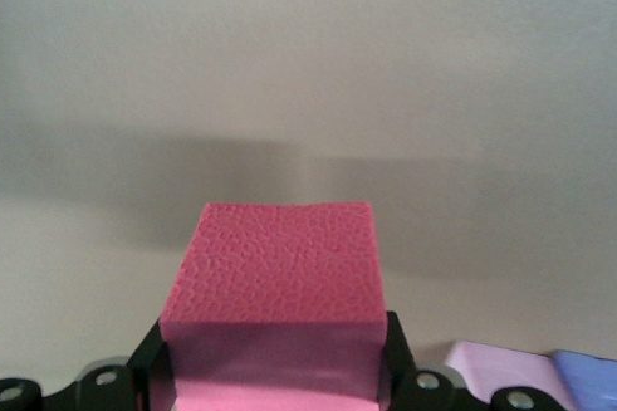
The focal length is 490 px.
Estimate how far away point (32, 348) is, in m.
0.317
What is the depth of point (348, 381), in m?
0.133
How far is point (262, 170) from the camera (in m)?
0.249
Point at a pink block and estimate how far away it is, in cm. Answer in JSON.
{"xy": [274, 321], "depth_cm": 12.5}
